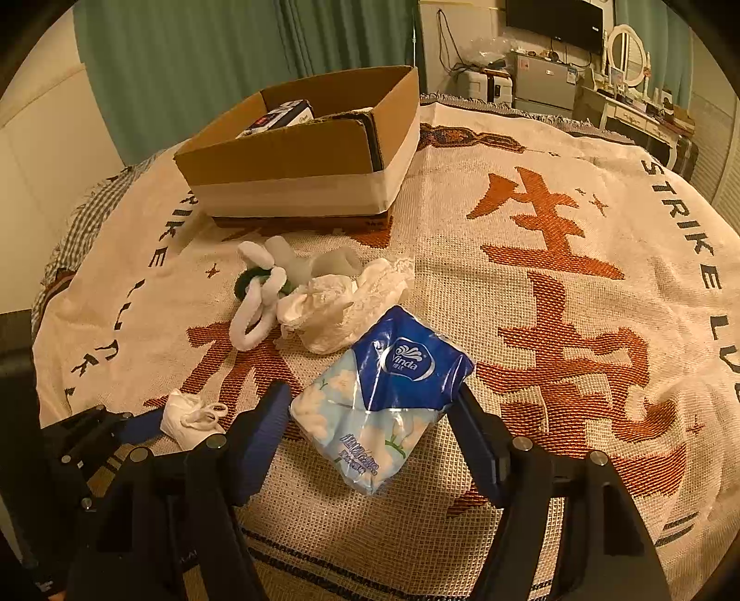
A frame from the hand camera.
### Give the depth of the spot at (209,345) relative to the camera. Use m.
0.208 m

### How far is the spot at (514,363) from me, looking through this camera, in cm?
15.7 cm

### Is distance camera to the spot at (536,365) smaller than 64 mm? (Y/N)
N

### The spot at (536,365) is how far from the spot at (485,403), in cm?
4.5 cm

